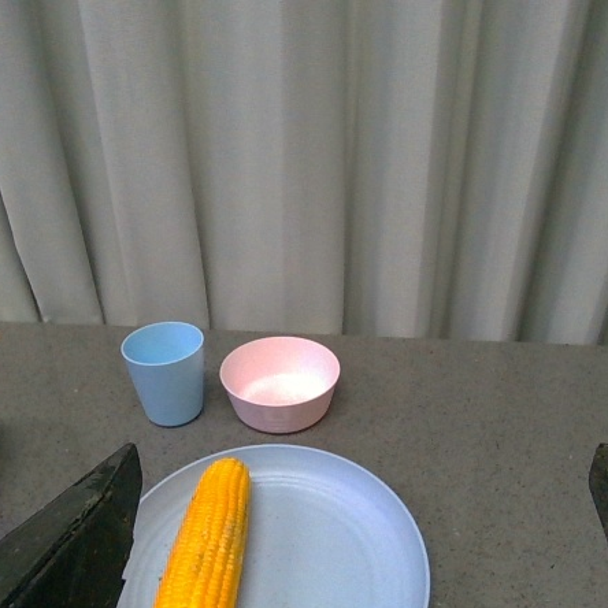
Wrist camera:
Is the corn at <195, 605> less than 400 mm from where the fingers end?
(A) No (B) Yes
B
How far is it, along the gripper's heading, from the fingertips to the plate at <334, 582>?
(A) 170 mm (B) 259 mm
A
